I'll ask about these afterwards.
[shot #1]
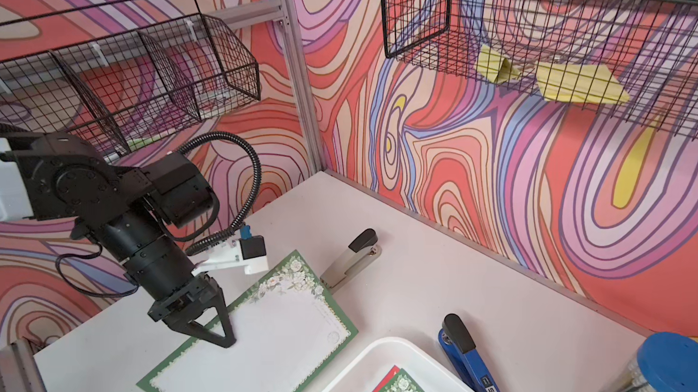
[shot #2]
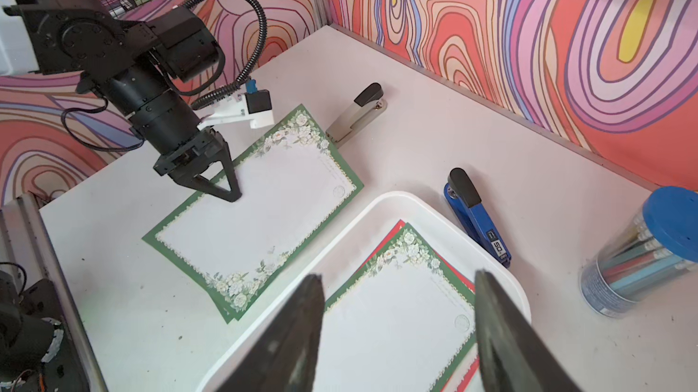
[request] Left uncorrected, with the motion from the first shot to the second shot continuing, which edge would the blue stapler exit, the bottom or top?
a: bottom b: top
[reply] b: top
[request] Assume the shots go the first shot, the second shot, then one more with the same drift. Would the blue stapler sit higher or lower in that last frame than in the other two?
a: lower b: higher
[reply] b: higher
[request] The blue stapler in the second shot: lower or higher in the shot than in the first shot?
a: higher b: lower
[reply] a: higher
